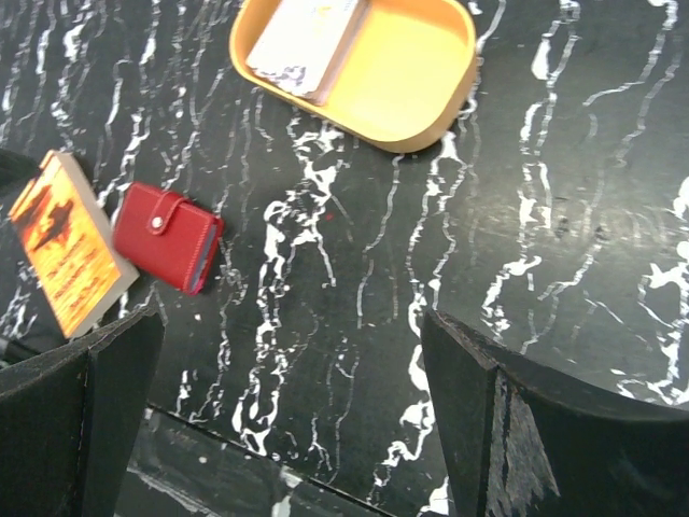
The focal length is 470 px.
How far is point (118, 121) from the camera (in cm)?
49.0
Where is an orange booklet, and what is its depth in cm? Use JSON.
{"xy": [56, 214], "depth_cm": 49.8}
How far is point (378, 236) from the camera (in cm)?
35.9
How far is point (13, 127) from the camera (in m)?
0.57
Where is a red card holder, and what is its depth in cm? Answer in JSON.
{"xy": [168, 232], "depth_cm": 42.4}
